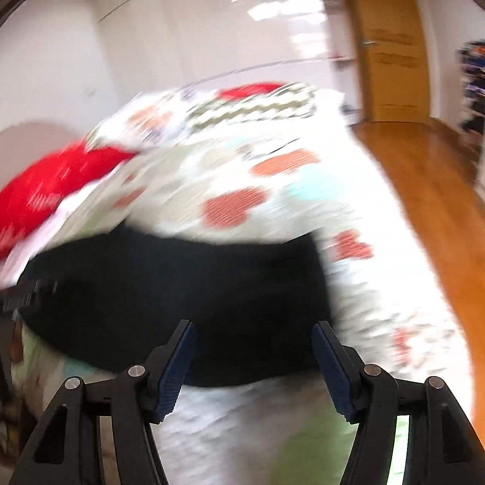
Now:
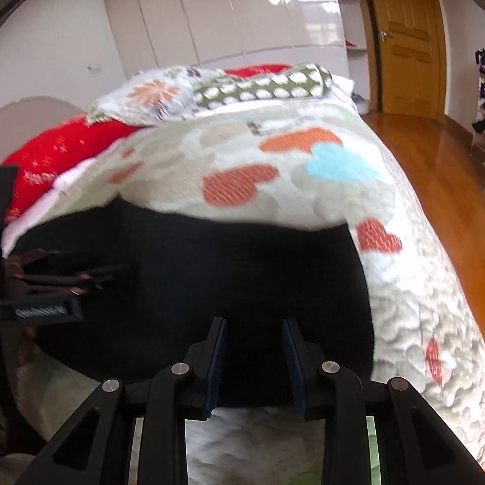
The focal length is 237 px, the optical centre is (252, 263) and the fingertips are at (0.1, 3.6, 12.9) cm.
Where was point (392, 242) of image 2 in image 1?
[364, 249]
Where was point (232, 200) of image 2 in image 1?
[227, 221]
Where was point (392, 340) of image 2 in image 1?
[363, 330]
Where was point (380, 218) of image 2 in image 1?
[354, 230]
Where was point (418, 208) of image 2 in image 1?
[402, 215]
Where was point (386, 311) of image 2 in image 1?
[358, 306]
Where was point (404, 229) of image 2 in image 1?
[377, 238]
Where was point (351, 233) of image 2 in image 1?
[327, 243]
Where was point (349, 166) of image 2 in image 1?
[330, 184]
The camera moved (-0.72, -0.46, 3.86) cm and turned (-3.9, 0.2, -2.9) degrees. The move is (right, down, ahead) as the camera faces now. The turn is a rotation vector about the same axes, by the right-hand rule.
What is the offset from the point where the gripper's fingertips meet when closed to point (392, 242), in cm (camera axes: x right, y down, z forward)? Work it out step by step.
Same point in image 1: (364, 249)
Lens distortion: too large to triangulate
Depth by eye ≈ 17.5 cm
Right of the camera ≈ 11.9 cm
Down from the camera ≈ -1.8 cm
From the fingertips = (right, down, depth) - fingertips = (11.9, -1.8, 17.5) - (0.1, 3.6, 12.9) = (11.8, -5.4, 4.6) cm
Between the fingers? no
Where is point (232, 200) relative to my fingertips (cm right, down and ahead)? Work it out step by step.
Same point in image 1: (227, 221)
Lens distortion: small
Without the rotation = (227, 221) rotated by (3.9, -0.2, 2.9) degrees = (228, 203)
Parallax in x = 228 - 232 = -4 px, too small to triangulate
Depth by eye ≈ 23.8 cm
Right of the camera ≈ -2.1 cm
Down from the camera ≈ -6.6 cm
From the fingertips = (right, down, depth) - fingertips = (-2.1, -6.6, 23.8) - (0.1, 3.6, 12.9) = (-2.2, -10.2, 10.9) cm
Between the fingers? no
